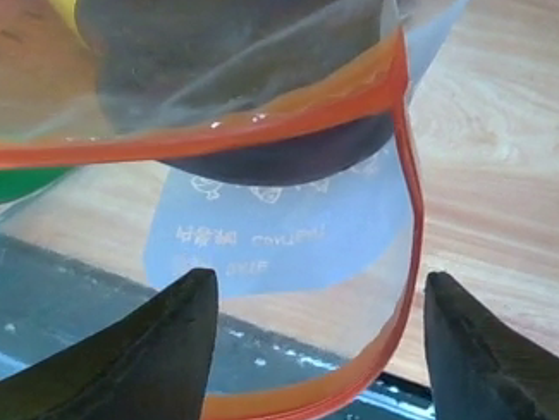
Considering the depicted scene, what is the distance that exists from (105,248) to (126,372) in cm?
38.6

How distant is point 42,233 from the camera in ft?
1.598

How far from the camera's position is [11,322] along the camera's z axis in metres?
0.557

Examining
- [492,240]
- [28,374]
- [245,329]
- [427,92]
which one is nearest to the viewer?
[28,374]

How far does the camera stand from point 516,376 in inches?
3.37

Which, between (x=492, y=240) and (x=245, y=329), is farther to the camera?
(x=245, y=329)

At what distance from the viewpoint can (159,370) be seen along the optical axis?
10.2 centimetres

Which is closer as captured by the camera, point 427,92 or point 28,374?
point 28,374

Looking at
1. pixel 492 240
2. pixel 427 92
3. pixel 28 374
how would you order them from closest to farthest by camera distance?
pixel 28 374 < pixel 427 92 < pixel 492 240

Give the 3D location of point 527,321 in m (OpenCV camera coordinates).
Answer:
(0.134, 0.060, 0.350)

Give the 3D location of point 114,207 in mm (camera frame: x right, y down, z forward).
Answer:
(-105, -2, 442)

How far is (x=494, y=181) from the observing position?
318mm

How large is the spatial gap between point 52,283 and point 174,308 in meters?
0.418

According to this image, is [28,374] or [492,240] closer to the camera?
[28,374]

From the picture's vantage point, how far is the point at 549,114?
0.953ft

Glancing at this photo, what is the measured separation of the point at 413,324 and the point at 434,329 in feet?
0.891

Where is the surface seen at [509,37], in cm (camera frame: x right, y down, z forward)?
(10.0, -7.5, 28.1)

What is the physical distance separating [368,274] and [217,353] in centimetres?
14.4

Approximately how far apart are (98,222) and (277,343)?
0.467ft

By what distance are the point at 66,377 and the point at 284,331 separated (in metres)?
0.350

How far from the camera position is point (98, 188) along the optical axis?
1.442 ft

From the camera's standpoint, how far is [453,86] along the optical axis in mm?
304

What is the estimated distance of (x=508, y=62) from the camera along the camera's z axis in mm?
287
